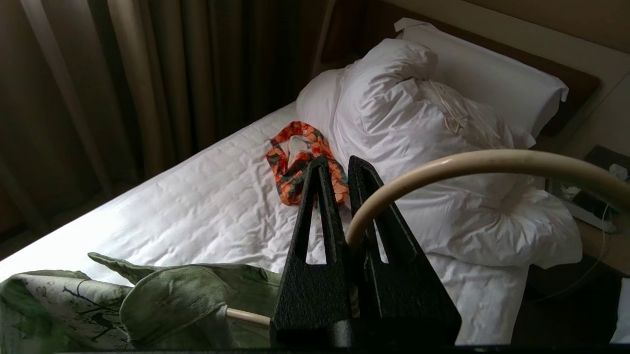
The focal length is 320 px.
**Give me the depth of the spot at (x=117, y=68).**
62.4 in

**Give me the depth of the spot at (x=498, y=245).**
38.6 in

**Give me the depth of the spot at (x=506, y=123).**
49.8 in

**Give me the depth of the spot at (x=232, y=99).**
79.1 in

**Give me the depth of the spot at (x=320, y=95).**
52.3 in

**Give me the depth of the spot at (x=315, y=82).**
55.1 in

